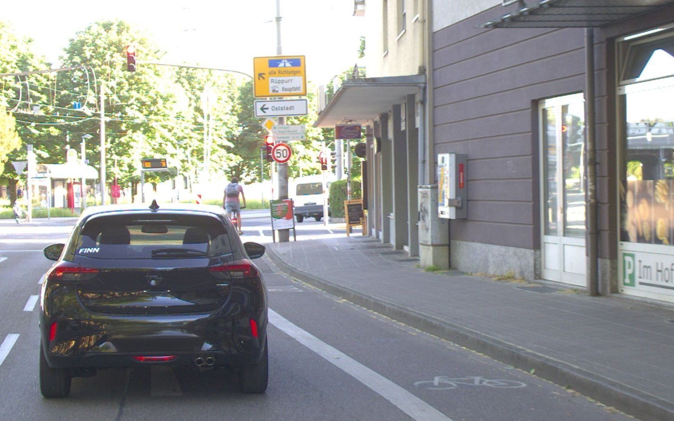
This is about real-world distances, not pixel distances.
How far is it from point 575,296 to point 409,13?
13873mm

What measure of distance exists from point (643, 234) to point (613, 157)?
1068 mm

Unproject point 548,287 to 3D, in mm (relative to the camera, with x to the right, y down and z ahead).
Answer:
(2825, 1019, 18948)

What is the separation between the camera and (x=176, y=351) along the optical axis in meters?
9.80

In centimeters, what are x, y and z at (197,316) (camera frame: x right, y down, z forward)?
(-97, 73, 987)

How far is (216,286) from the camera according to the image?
990 cm

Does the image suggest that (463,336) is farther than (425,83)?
No

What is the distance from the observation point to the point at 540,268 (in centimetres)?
1941

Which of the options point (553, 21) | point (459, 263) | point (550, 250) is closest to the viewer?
point (553, 21)

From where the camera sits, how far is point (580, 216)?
18.3 meters

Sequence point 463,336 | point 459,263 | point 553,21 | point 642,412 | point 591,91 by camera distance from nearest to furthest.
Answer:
point 642,412 → point 463,336 → point 553,21 → point 591,91 → point 459,263

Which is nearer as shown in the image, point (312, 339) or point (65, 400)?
point (65, 400)

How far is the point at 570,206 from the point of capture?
18.4 meters

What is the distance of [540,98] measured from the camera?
19.3 meters

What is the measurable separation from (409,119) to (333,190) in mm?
37887

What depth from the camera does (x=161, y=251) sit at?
32.8 feet

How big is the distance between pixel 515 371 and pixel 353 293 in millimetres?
8556

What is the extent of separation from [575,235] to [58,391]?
32.0ft

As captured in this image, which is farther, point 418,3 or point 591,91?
point 418,3

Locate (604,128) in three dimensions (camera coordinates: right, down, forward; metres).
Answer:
(3.15, -0.96, 16.72)

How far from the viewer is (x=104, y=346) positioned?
9.74 m

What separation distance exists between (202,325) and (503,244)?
461 inches

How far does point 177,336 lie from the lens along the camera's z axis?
982 cm
